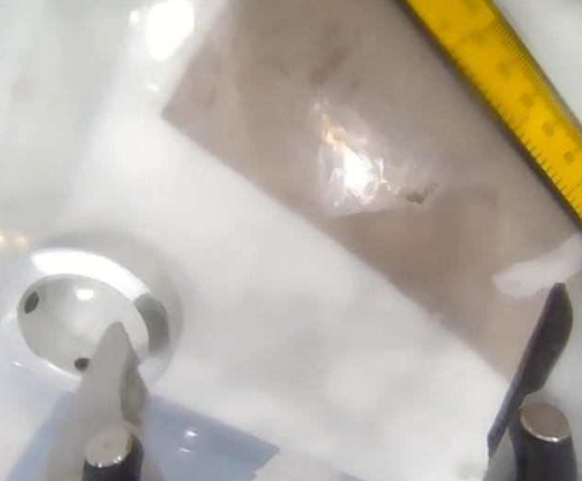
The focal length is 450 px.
The spot at pixel (77, 112) — depth? Reply in plain English.
Close to 0.125 m.

Let me know the depth of the spot at pixel (301, 138). Reply in plain English.
Maybe 0.126 m.

How much distance separates the camera from the spot at pixel (69, 447)? Reply in plain English.
Depth: 0.085 m.

If I'm looking through this camera, how far away is the spot at pixel (3, 333)? Reply in plain English.
0.149 m or so.

Camera distance of the spot at pixel (263, 0)? Reply in plain English.
0.115 m.

